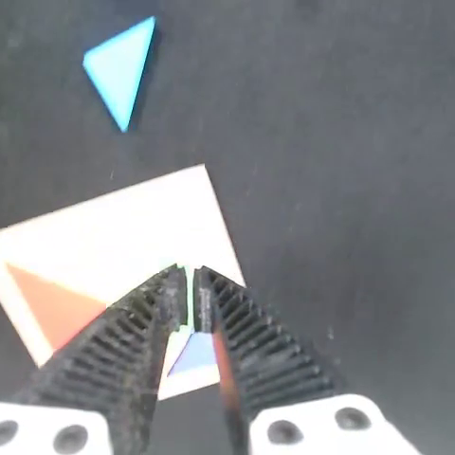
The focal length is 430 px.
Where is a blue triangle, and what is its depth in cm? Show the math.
Position in the image: (120, 69)
Edge pixels: (82, 59), (142, 75)
Size in the image = √((142 - 82)² + (75 - 59)²) = 62 px
Actual size ≈ 2.8 cm
Depth = focal length × actual size / size in the image = 430 × 2.8 / 62 = 19.4 cm
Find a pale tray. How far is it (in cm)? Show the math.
Position in the image: (136, 228)
Edge pixels: (1, 304), (221, 216)
Size in the image = √((221 - 1)² + (304 - 216)²) = 237 px
Actual size ≈ 12.9 cm
Depth = focal length × actual size / size in the image = 430 × 12.9 / 237 = 23.4 cm
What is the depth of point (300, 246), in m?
0.24
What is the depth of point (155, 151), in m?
0.22
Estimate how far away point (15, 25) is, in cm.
19.4
